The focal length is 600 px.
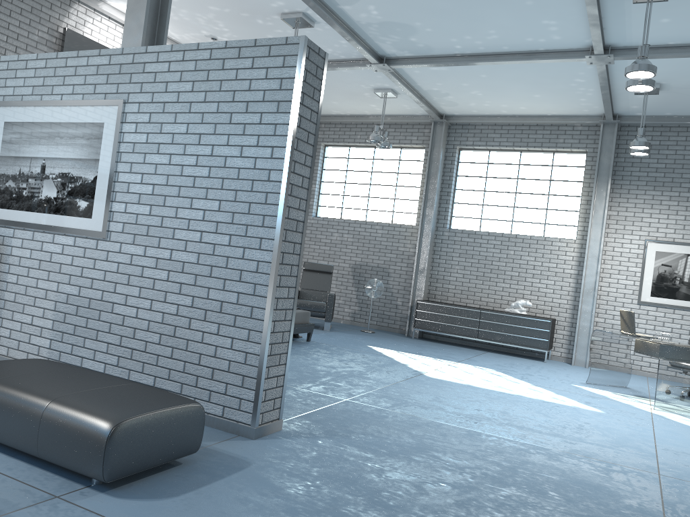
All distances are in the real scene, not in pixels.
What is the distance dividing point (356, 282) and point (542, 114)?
14.6 ft

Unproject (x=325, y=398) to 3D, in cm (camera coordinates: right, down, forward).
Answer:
(-17, 117, 497)

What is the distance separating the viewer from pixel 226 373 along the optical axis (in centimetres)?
377

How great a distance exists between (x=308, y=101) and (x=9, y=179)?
2.69 m

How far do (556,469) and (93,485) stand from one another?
2.75 metres

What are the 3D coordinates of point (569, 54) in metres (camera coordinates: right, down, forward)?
(2.67, -2.43, 7.12)

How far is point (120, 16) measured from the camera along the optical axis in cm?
766

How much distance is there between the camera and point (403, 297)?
36.2ft

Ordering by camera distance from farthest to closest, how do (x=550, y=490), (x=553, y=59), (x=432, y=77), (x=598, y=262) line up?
(x=598, y=262)
(x=432, y=77)
(x=553, y=59)
(x=550, y=490)

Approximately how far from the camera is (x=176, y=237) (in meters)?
4.02

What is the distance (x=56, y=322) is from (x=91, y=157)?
1.26 meters

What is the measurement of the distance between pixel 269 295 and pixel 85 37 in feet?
17.7

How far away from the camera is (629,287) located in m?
9.38

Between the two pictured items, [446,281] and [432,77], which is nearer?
[432,77]

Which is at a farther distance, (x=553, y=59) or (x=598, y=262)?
(x=598, y=262)

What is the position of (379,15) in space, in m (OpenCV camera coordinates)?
(0.39, -2.77, 6.80)

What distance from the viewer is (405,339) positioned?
33.2 feet

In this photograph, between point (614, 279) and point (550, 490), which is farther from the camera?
point (614, 279)

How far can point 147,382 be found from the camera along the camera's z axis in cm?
405

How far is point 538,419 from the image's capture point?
5.23 m

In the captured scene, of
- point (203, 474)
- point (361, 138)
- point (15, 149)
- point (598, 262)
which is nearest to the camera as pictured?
point (203, 474)

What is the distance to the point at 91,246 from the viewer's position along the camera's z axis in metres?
4.37

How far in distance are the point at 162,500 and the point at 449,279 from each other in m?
8.49
